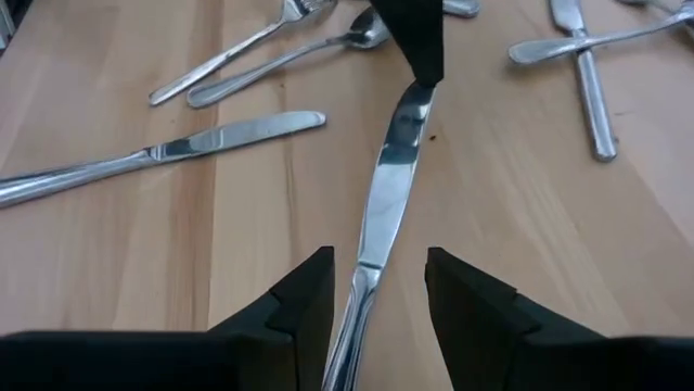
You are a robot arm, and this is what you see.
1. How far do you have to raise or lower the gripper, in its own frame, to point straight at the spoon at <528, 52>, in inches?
For the arm to point straight at the spoon at <528, 52>, its up/down shift in the gripper's frame is 2.5 inches up.
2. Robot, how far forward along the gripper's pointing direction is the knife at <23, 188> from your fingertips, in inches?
I'd say 3.8 inches.
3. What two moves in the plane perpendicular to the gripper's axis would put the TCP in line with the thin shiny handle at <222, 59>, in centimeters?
Move 10.5 centimeters to the left and 6.0 centimeters up.
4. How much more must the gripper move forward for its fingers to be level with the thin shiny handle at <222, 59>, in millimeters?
Something like 182 millimeters.
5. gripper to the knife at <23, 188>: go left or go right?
Pretty sure it's left.
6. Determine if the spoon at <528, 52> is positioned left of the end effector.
No.
